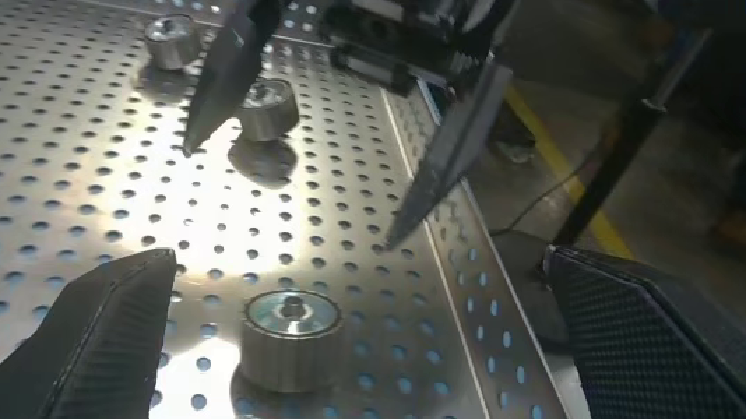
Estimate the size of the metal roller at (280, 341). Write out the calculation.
True size ≈ 3.7 cm
Opposite edges: (240, 341), (341, 341)
Apparent size = 341 − 240 = 101 px
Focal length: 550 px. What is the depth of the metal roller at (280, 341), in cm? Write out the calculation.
Depth = focal length × true size / apparent size = 550 × 3.7 / 101 = 20.1 cm
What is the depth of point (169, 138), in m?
0.310
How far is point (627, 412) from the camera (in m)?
0.078
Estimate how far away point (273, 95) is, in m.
0.315
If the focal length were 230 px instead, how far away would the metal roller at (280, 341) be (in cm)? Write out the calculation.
Depth = focal length × true size / apparent size = 230 × 3.7 / 101 = 8.4 cm
